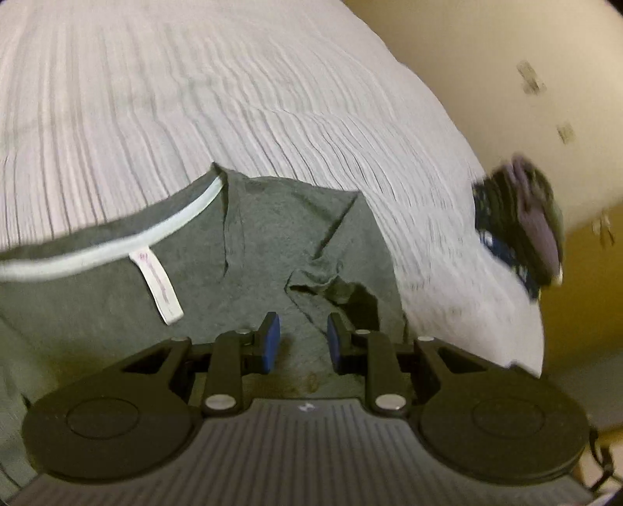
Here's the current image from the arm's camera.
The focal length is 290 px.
lens-to-point at <359, 189> distance: 278 mm.
distance between the point at <477, 74> and the point at <282, 67>: 1513 mm.
point-to-point distance the point at <284, 10>–the point at <359, 189>: 408 mm.
camera depth of the point at <486, 301>: 358 mm.
3D distance between the point at <486, 301> and the point at <252, 92>: 401 mm.
the point at <252, 92> z distance from camera: 252 mm.
the point at <284, 10> depth value: 393 mm.
